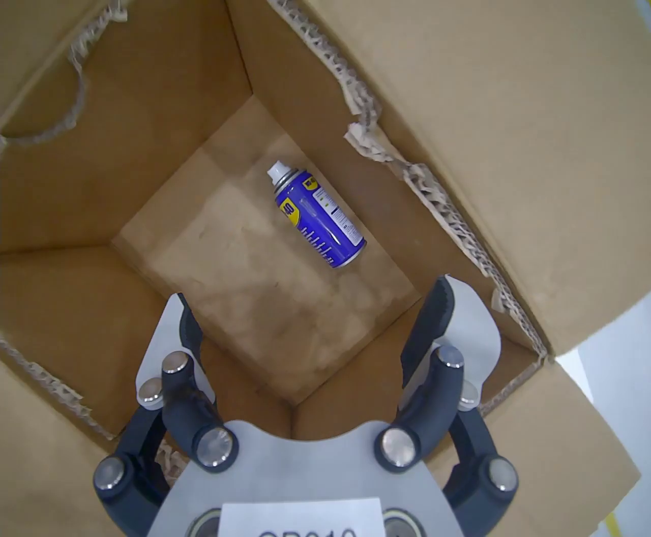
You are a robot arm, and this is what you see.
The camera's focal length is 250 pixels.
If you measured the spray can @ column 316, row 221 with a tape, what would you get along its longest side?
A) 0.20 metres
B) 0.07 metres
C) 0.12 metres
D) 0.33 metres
C) 0.12 metres
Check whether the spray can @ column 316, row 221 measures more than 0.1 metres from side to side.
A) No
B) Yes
A) No
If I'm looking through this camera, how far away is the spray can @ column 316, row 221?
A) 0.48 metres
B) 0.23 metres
B) 0.23 metres
